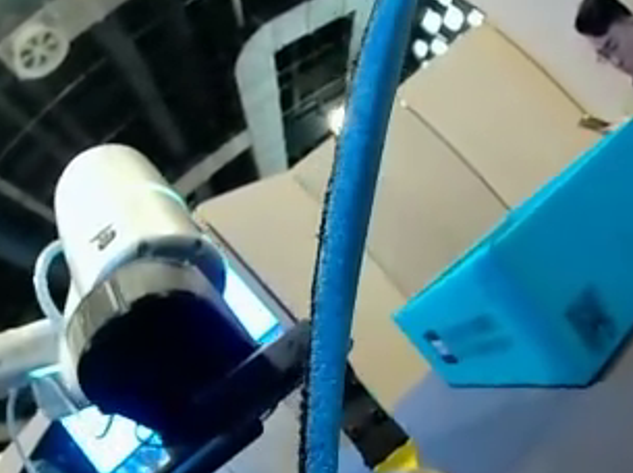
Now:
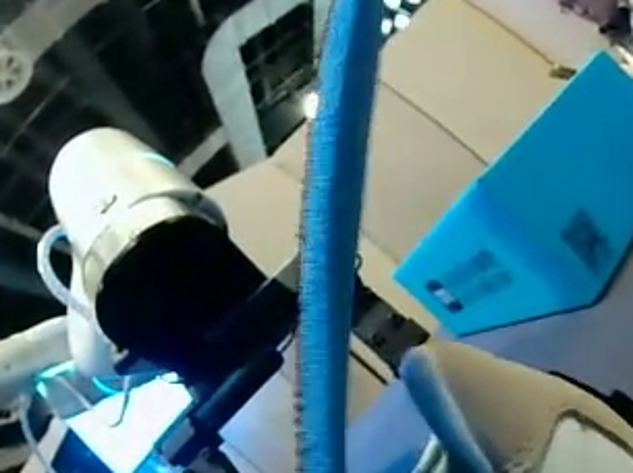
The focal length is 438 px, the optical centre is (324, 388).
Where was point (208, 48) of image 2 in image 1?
[243, 50]
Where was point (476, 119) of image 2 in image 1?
[499, 156]
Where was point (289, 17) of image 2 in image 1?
[328, 29]
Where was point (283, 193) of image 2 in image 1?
[299, 213]
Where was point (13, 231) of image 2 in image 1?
[27, 207]
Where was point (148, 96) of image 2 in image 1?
[178, 91]
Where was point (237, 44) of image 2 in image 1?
[273, 50]
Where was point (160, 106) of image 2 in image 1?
[189, 103]
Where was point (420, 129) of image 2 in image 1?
[442, 159]
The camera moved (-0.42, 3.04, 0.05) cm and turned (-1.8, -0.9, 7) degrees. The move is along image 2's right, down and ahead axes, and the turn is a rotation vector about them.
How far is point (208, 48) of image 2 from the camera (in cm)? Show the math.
Same point in image 1: (243, 50)
Lens distortion: too large to triangulate
Depth by eye ≈ 371.9 cm
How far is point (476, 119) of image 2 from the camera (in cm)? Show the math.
Same point in image 1: (499, 156)
Lens distortion: too large to triangulate
Depth by eye ≈ 202.1 cm
